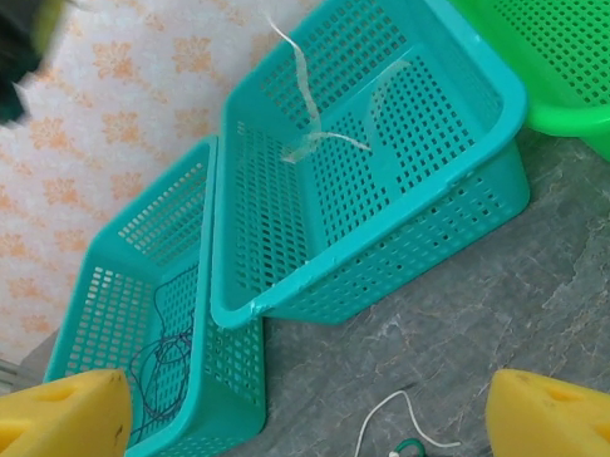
Query: What depth would a depth sensor at the camera report for the spot at pixel column 73, row 145? Report lengths in millimeters. Roughly is fine.
Result: 652
Query: For the spot at pixel column 267, row 212 and the spot at pixel column 562, row 236, which is farther from the camera?
Result: spot at pixel column 267, row 212
Query: Which has more distance from the camera: the spot at pixel column 195, row 11 or the spot at pixel column 453, row 24?
Result: spot at pixel column 195, row 11
Query: Give me the depth of the spot at pixel column 604, row 9. Report lengths in millimeters. Roughly is fine.
Result: 398
